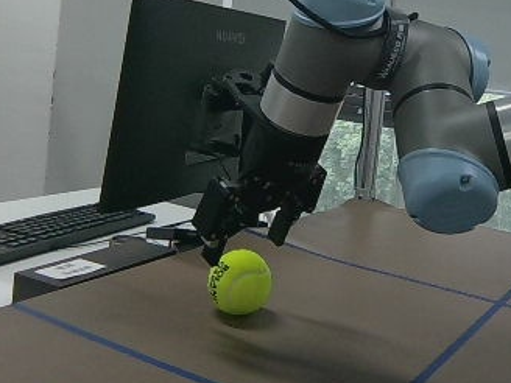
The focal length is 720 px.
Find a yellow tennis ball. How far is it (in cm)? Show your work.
Location: (240, 282)
Edge pixels: (207, 281), (271, 281)
Size in the image = 271 − 207 = 64 px
True size ≈ 6.7 cm
Distance = focal length × true size / size in the image = 720 × 6.7 / 64 = 75.4 cm
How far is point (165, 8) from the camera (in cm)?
104.7
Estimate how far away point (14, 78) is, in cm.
236.8
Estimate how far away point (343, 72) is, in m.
0.635
